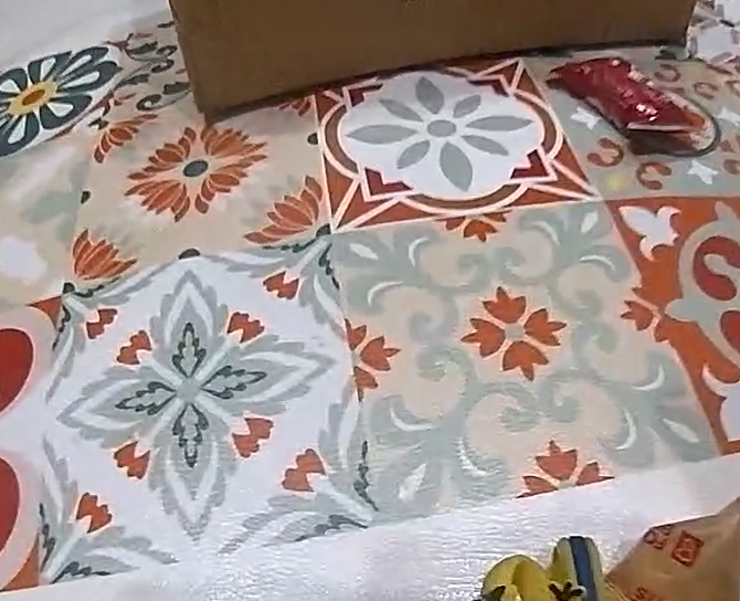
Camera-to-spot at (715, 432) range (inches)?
Around 6.6 inches.
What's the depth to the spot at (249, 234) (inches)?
Around 8.9 inches.
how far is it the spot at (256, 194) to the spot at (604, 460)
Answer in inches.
Around 5.7 inches.
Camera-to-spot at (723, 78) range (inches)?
Around 11.3 inches.
